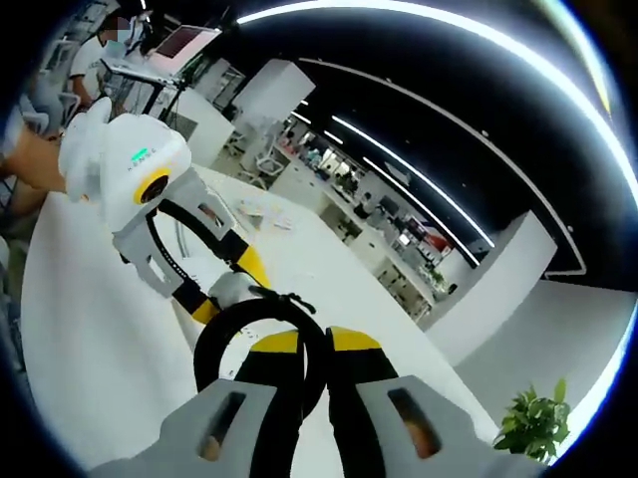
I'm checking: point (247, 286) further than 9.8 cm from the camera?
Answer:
yep
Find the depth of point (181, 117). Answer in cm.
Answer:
140.5 cm
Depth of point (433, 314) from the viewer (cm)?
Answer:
248.9 cm
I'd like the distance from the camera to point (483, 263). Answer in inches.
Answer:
87.2 in
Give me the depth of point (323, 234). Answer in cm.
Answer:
100.3 cm
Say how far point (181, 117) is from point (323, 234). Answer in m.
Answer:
1.729 m
